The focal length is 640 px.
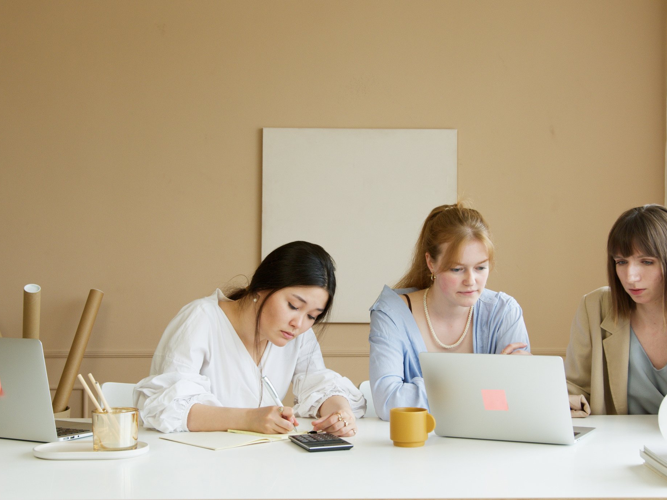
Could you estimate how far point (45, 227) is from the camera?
3.19 meters

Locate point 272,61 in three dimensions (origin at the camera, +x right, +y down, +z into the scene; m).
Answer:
(-0.31, -0.96, 3.24)

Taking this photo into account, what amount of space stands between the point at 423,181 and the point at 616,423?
5.81 feet

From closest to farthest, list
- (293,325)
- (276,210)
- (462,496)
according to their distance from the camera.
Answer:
(462,496) < (293,325) < (276,210)

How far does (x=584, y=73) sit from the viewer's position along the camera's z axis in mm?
3266

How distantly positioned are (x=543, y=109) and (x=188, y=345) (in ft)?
7.64

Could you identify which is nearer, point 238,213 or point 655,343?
point 655,343

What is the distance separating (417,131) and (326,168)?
496mm

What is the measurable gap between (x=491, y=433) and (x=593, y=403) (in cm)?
66

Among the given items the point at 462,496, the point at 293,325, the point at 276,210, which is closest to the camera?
the point at 462,496

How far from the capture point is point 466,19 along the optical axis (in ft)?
10.7

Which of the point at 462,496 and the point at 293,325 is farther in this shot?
the point at 293,325

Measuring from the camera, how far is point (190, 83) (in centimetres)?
323

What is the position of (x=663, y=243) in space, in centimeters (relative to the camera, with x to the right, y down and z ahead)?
(93, -2, 181)

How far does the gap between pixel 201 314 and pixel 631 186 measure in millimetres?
2421

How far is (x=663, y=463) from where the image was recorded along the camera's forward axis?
1.13 m

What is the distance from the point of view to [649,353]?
75.6 inches

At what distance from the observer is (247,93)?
3228 millimetres

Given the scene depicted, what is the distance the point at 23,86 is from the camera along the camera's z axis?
3.21 m

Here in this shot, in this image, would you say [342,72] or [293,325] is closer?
[293,325]

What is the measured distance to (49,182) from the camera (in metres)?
3.20

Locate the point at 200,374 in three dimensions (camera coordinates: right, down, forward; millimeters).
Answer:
(-373, 349, 1789)

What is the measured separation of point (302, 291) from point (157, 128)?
182cm
